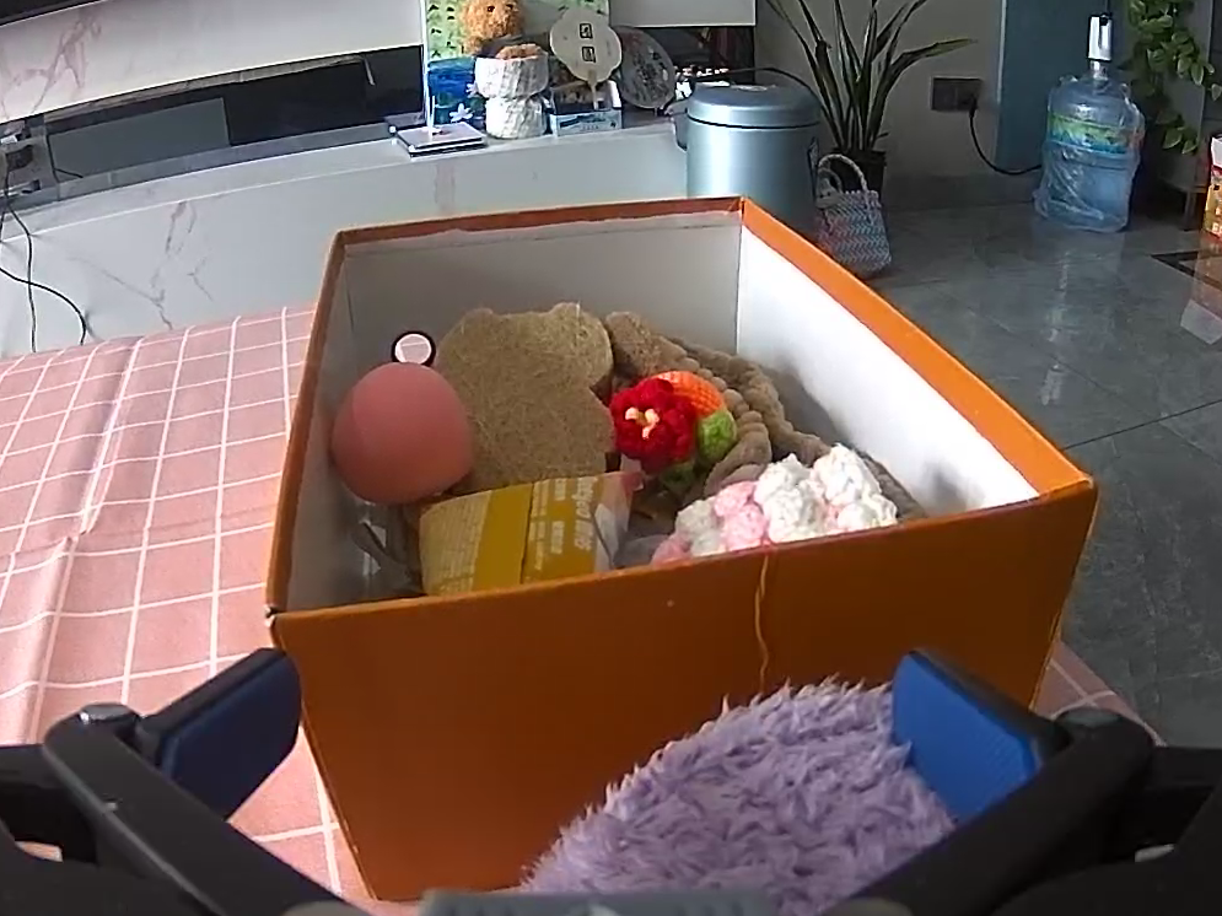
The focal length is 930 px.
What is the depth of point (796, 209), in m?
1.599
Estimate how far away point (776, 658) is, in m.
0.221
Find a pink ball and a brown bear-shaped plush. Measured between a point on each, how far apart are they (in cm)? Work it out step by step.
Pink ball: pixel (399, 442), depth ≈ 32.0 cm
Brown bear-shaped plush: pixel (488, 16), depth ≈ 161.5 cm
Gap across the image ≈ 81.7 cm
Depth gap = 161.5 - 32.0 = 129.5 cm
Straight-line distance = sqrt(gap across the image^2 + depth gap^2) = sqrt(81.7^2 + 129.5^2) = 153.1 cm
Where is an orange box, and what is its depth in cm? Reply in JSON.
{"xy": [467, 726], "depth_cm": 21.0}
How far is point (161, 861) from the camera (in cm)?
6.7
